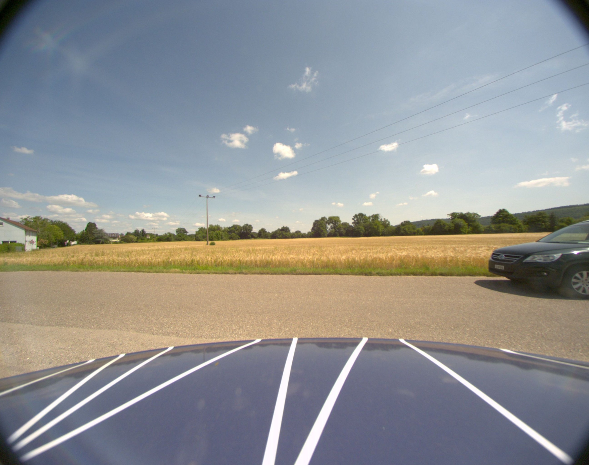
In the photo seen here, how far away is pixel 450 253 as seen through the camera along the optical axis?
994 cm

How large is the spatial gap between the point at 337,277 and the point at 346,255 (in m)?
3.56

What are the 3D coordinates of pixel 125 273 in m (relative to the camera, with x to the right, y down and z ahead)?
(-7.99, 1.81, 9.73)

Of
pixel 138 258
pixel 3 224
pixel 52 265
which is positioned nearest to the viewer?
pixel 138 258

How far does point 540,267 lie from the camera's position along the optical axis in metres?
4.86

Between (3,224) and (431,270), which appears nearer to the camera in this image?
(431,270)

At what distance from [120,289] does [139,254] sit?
10.5 m

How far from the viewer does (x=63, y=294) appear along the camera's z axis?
20.5 ft

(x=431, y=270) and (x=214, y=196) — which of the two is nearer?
(x=431, y=270)

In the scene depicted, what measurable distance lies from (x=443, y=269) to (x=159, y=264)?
534 inches

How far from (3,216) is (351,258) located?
10457cm

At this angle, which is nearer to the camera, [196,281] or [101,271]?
[196,281]

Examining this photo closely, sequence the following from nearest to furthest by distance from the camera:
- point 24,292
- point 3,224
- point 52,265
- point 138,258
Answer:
point 24,292, point 138,258, point 52,265, point 3,224

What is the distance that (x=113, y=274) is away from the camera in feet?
32.3

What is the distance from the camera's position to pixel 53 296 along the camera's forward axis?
5.99 meters

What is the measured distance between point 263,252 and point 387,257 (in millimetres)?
7676

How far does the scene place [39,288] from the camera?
701 cm

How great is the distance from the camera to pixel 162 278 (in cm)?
825

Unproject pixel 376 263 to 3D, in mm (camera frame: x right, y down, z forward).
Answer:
(3429, 1245, 8820)

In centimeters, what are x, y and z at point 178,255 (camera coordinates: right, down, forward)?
(-783, 140, 1379)

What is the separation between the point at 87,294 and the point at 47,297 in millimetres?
1037

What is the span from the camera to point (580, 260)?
4.28m

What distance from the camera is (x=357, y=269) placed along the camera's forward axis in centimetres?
874
